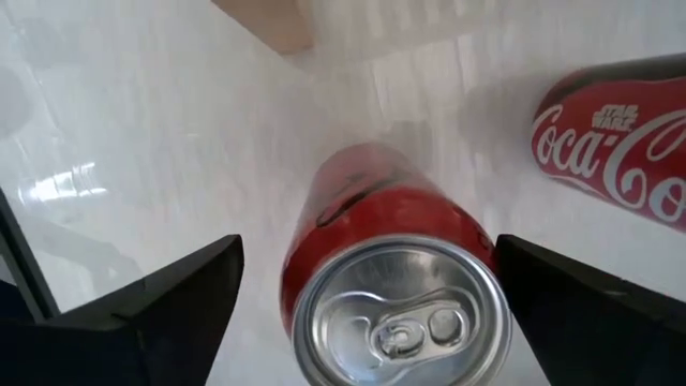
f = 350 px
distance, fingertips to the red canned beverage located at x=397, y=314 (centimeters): 2.5
